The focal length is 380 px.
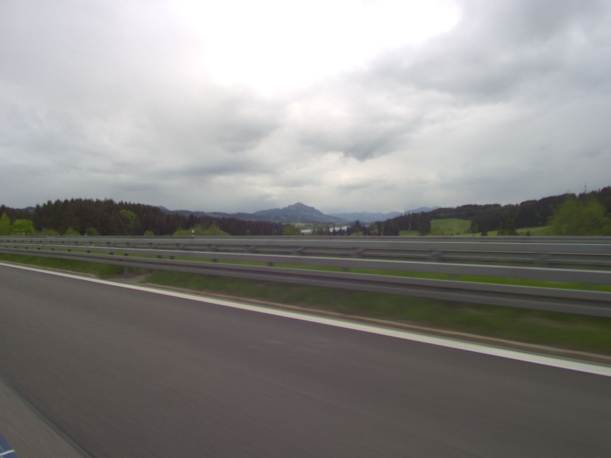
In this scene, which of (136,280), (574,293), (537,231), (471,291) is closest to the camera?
(574,293)

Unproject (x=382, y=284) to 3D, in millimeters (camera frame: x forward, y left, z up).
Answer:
(6732, -1321, -935)

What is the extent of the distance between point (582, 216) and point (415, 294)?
78.5 ft

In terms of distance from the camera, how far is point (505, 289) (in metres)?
5.56

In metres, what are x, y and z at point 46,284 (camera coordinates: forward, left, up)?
(11.28, 7.97, -1.67)

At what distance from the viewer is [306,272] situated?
8.30 m

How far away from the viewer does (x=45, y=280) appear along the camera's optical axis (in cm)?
1226

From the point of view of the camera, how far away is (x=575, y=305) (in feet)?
16.8

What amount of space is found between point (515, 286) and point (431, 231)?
2675 cm

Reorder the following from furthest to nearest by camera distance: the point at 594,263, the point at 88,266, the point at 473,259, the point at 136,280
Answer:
the point at 88,266, the point at 136,280, the point at 473,259, the point at 594,263

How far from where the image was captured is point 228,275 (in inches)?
360

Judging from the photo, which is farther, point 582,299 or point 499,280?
point 499,280

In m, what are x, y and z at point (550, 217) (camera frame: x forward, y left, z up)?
(25.03, -15.27, 0.72)

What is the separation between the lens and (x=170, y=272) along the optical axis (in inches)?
416

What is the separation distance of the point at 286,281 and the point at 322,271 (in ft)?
4.00

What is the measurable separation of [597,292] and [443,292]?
1.84m

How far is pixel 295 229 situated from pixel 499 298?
33.2 metres

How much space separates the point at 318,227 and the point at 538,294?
3094 centimetres

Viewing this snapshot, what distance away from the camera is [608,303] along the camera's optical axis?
16.2 ft

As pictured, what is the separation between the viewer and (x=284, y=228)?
130 feet

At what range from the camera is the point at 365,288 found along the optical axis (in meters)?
6.86

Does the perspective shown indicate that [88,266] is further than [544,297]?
Yes

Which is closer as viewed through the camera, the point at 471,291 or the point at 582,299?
the point at 582,299
